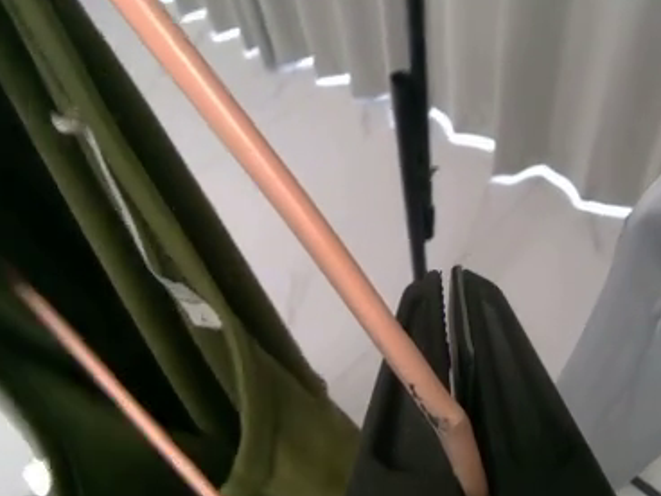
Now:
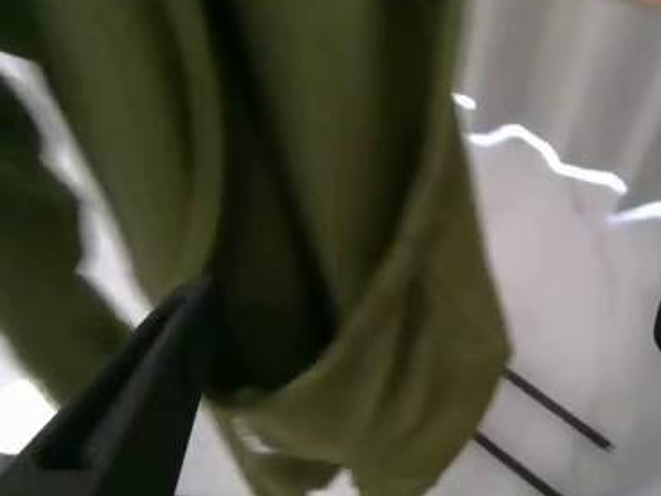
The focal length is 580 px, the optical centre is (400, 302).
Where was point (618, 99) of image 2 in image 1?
[627, 142]
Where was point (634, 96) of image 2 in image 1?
[641, 138]
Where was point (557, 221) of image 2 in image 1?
[576, 259]
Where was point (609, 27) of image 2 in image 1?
[612, 78]
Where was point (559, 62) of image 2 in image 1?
[570, 110]
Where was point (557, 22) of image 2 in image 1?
[565, 75]
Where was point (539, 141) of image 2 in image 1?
[558, 183]
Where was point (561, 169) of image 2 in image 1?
[580, 209]
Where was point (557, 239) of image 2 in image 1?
[576, 276]
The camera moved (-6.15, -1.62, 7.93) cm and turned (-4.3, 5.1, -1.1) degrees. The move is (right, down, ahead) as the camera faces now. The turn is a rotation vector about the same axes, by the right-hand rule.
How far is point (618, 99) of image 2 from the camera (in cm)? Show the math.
In image 1: (627, 142)
Lens distortion: small
Without the rotation = (627, 142) rotated by (4.3, -5.1, 1.1) degrees = (577, 104)
Parallax in x = 577 - 618 = -41 px
Pixels from centre = 577 - 400 = 177 px
Depth = (focal length * move right - pixels from centre * move ahead) / parallax = (580 * (-6.15) - 177 * 7.93) / (-41) = (-3567 - 1403.61) / (-41) = -4970.61 / (-41) = 121.2 cm
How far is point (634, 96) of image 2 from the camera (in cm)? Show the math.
In image 1: (641, 138)
Lens distortion: small
Without the rotation = (641, 138) rotated by (4.3, -5.1, 1.1) degrees = (591, 100)
Parallax in x = 591 - 634 = -43 px
Pixels from centre = 591 - 400 = 191 px
Depth = (focal length * move right - pixels from centre * move ahead) / parallax = (580 * (-6.15) - 191 * 7.93) / (-43) = (-3567 - 1514.63) / (-43) = -5081.63 / (-43) = 118.2 cm
